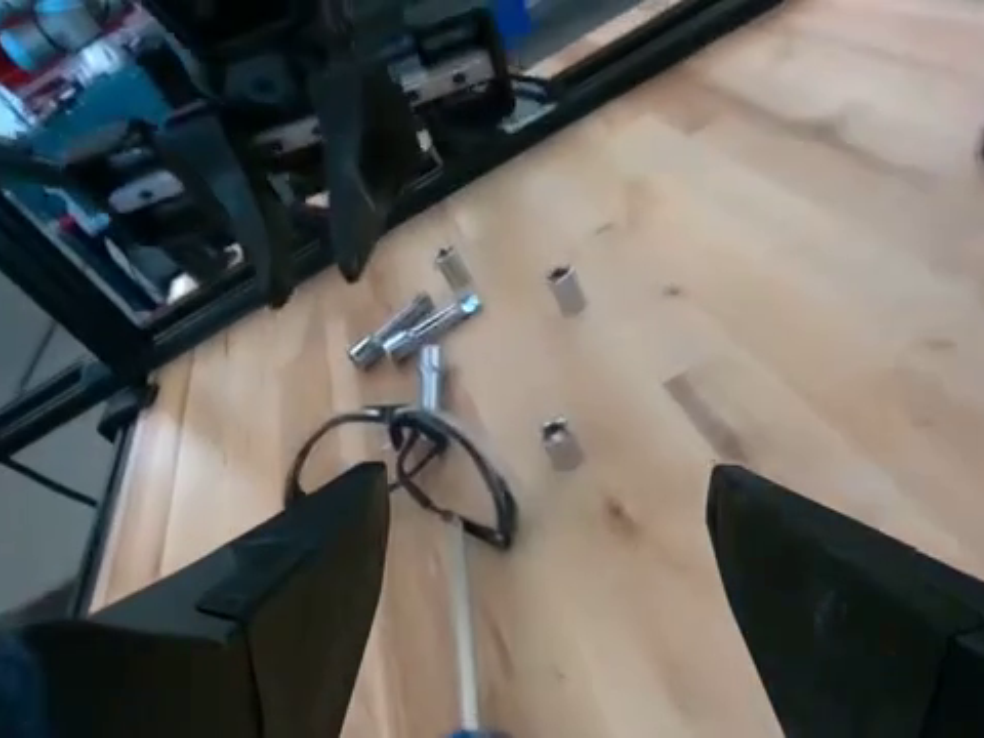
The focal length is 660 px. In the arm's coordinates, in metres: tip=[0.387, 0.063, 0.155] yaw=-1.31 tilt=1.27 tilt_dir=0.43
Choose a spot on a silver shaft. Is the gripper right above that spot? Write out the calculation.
Silver shaft: pixel (460, 595)
Spot straight below the gripper: below the picture
Offset right in the picture ≈ -0.108 m
Offset up in the picture ≈ 0.090 m
Picture right, in the arm's axes = (cos(yaw), sin(yaw)) = (cos(-1.31), sin(-1.31)) = (0.258, -0.966)
Picture up, in the arm's axes = (-sin(yaw), cos(yaw)) = (0.966, 0.258)
Move = offset right · picture right + offset up · picture up = -0.108 · (0.258, -0.966) + 0.090 · (0.966, 0.258) = (0.059, 0.128) m
New position = tip + move = (0.387, 0.063) + (0.059, 0.128) = (0.446, 0.191) m
Length of the move = √(0.059² + 0.128²) = 0.141 m
Lined up (within 0.02 m)? 0.141 ≥ 0.02, so no
